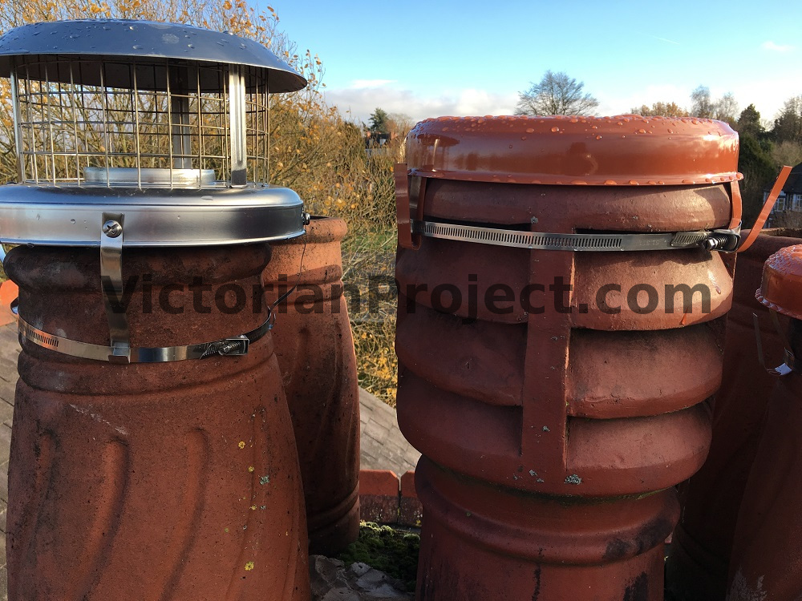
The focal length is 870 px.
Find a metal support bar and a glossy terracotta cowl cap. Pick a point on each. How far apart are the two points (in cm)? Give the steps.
Metal support bar: pixel (115, 285), depth ~ 70.5 cm
Glossy terracotta cowl cap: pixel (575, 151), depth ~ 68.4 cm
Offset across the image ~ 38.3 cm
Depth offset = 70.5 - 68.4 = 2.1 cm
Distance = sqrt(offset across the image**2 + depth offset**2) = sqrt(38.3**2 + 2.1**2) = 38.4 cm
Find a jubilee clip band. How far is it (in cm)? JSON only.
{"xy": [580, 239], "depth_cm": 69.1}
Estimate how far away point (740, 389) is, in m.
0.871
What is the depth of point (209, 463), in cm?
75.4
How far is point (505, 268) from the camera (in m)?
0.721
